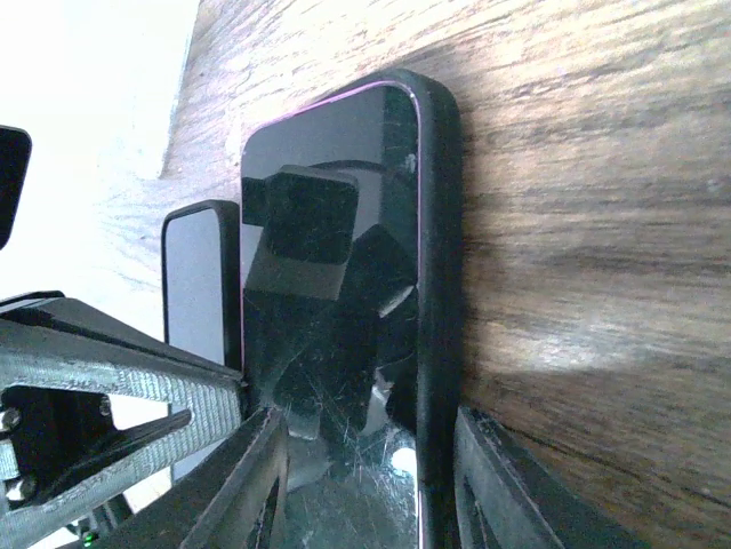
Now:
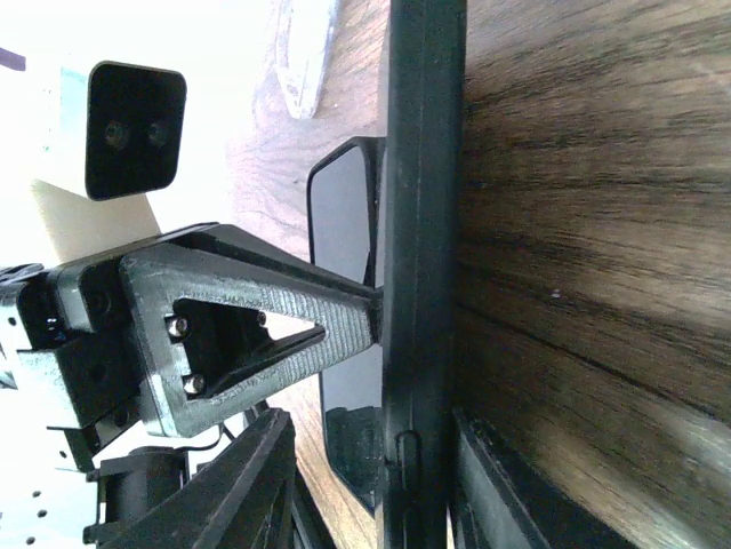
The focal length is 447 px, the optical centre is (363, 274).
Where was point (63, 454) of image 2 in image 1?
out of view
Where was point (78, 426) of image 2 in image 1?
out of view
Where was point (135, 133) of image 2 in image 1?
out of view
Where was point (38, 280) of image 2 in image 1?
moved
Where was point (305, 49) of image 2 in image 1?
[152, 116]
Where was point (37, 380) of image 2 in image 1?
out of view
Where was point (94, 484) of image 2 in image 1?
out of view
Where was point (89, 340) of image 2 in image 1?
out of view
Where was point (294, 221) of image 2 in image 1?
[141, 276]
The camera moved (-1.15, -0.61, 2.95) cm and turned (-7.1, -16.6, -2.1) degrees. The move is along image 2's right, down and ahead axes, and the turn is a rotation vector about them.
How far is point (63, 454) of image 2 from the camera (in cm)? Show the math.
Match in image 1: out of view, so can't triangulate
Estimated depth ~ 13.9 cm
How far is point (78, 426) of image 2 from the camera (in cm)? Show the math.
Match in image 1: out of view, so can't triangulate
Estimated depth ~ 13.3 cm
